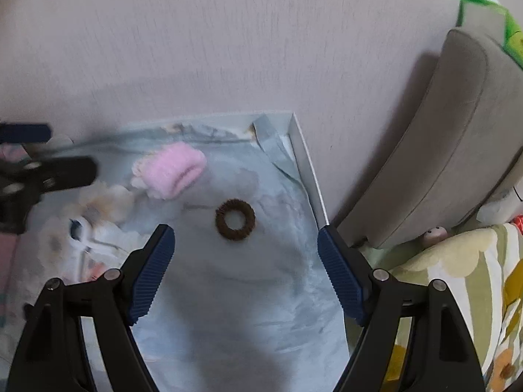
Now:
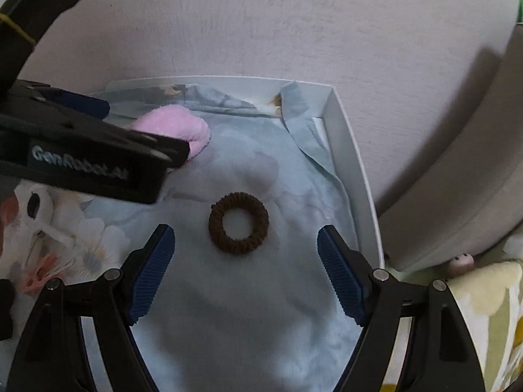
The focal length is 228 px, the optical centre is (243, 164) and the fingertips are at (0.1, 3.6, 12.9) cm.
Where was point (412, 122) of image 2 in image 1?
[362, 125]
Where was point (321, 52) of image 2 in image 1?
[281, 87]
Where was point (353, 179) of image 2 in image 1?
[309, 179]
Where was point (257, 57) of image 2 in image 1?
[233, 98]
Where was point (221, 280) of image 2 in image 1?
[228, 258]
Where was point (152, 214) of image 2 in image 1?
[174, 222]
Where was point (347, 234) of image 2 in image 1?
[309, 217]
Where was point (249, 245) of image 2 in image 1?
[244, 232]
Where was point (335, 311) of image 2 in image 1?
[309, 271]
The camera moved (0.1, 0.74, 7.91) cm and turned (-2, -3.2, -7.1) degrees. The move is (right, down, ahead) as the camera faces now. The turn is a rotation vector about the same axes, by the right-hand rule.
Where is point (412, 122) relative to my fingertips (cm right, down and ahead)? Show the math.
In image 1: (362, 125)
Lens distortion: too large to triangulate
Depth by eye ≈ 23.2 cm
Right of the camera ≈ 21.8 cm
Down from the camera ≈ -5.5 cm
Offset = (right, down, depth) - fingertips = (21.8, -5.5, 23.2) - (0.1, 3.6, 12.9) = (21.7, -9.1, 10.3) cm
Would the fingertips close on that exact spot? no
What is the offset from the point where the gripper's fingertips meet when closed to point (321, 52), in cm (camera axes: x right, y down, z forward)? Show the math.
In image 1: (281, 87)
Lens distortion: too large to triangulate
Depth by eye ≈ 18.8 cm
Right of the camera ≈ 7.4 cm
Down from the camera ≈ -10.6 cm
Offset = (right, down, depth) - fingertips = (7.4, -10.6, 18.8) - (0.1, 3.6, 12.9) = (7.3, -14.2, 5.9) cm
Would the fingertips close on that exact spot? no
